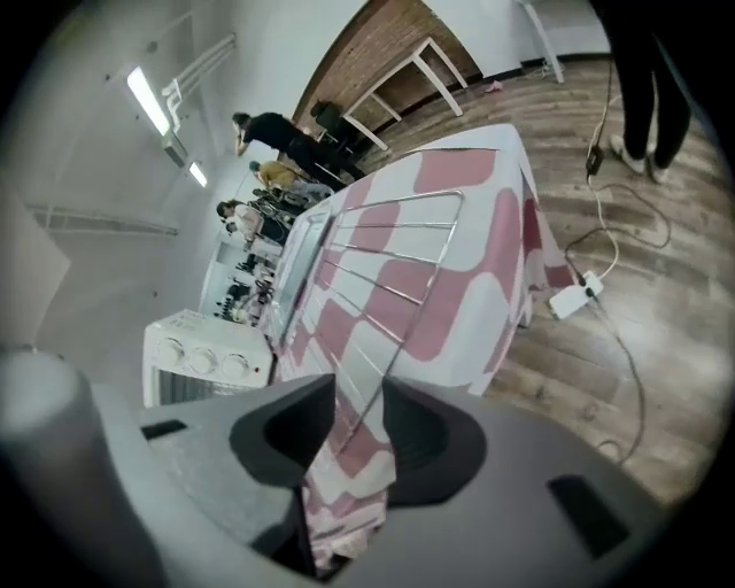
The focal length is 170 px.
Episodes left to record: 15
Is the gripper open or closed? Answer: The gripper is open, with a gap between its fingers.
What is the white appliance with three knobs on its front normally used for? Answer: Baking or toasting food
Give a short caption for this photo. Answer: Gripper above a table in a busy room
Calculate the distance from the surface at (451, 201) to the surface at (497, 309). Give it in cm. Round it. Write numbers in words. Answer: Nine centimetres
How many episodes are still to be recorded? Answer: 15 episodes
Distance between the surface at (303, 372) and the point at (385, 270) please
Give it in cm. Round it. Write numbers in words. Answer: Twenty centimetres
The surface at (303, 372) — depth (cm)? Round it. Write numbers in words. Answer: Twenty-five centimetres
